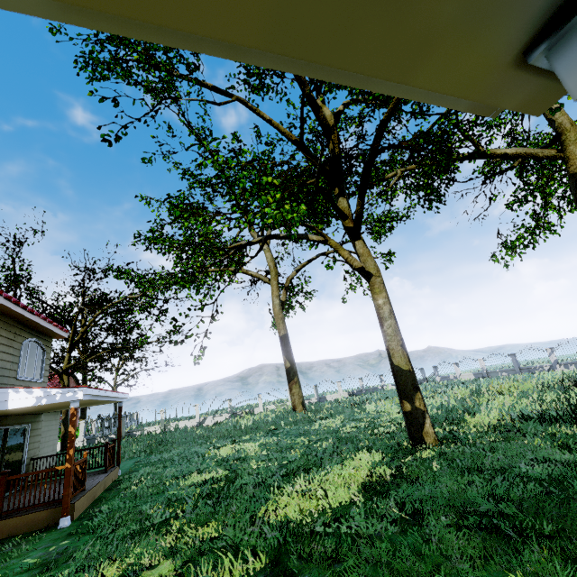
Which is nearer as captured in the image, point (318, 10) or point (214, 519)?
point (318, 10)

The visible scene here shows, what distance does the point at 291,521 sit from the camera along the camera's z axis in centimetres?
477

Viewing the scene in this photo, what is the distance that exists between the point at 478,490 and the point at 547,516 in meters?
1.16

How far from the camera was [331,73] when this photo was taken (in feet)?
2.32

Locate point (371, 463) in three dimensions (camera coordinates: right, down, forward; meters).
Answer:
(2.28, 4.80, 7.90)

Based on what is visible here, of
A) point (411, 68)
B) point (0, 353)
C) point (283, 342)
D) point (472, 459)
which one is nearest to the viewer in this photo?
point (411, 68)

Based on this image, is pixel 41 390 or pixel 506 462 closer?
pixel 506 462

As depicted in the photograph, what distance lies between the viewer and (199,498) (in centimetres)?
721

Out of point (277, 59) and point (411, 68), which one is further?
point (277, 59)

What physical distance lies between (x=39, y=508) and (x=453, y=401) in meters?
18.6

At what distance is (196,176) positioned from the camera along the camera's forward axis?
102ft

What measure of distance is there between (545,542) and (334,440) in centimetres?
823

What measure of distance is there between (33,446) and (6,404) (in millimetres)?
5817

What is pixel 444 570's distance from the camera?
3420 millimetres

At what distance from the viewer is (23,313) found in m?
10.1

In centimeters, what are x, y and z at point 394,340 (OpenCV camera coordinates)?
(369, 181, 1005)

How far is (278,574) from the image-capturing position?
380 cm

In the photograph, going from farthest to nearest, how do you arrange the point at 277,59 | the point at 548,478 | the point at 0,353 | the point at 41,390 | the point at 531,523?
the point at 0,353 → the point at 41,390 → the point at 548,478 → the point at 531,523 → the point at 277,59

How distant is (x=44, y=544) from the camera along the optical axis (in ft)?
20.1

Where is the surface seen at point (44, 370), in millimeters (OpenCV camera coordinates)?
(-10487, 3509, 12406)

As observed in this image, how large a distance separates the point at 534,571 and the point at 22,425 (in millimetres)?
14640

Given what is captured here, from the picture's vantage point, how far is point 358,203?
11516 millimetres

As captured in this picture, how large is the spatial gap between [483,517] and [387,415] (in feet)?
40.9
